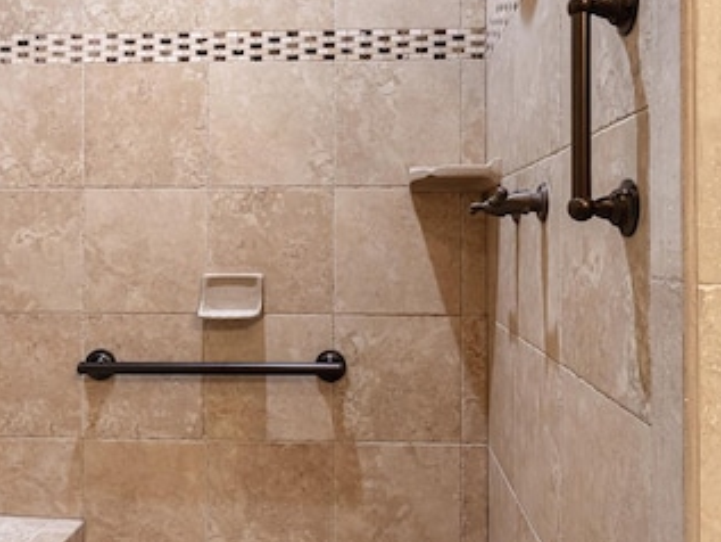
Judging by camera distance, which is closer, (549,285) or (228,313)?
(549,285)

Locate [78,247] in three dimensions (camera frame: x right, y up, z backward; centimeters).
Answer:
(-72, 6, -203)

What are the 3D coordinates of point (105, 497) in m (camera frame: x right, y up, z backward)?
(-0.65, -0.57, -2.07)

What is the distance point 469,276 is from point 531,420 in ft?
2.00

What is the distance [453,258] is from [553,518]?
849 mm

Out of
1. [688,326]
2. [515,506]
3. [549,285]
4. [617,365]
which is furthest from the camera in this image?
[515,506]

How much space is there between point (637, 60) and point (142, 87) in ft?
4.75

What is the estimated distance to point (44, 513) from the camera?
6.82 feet

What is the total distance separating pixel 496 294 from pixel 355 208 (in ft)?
1.36

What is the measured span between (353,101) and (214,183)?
406mm

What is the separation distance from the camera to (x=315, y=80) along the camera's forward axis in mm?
1978

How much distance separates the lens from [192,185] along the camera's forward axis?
2004 mm

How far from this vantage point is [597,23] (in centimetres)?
98

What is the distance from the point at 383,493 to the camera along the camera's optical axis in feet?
6.68

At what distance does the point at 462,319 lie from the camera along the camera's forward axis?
2.01m

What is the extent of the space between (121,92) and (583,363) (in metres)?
1.41

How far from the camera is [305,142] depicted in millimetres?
1989

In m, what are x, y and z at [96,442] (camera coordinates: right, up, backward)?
(-0.67, -0.43, -2.06)

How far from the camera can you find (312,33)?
197 cm

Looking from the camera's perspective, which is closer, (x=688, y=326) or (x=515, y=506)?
(x=688, y=326)

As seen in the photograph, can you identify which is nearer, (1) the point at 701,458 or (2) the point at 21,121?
(1) the point at 701,458

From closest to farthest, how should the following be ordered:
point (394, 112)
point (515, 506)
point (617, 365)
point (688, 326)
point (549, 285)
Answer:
point (688, 326) < point (617, 365) < point (549, 285) < point (515, 506) < point (394, 112)

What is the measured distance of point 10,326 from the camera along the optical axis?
206 centimetres
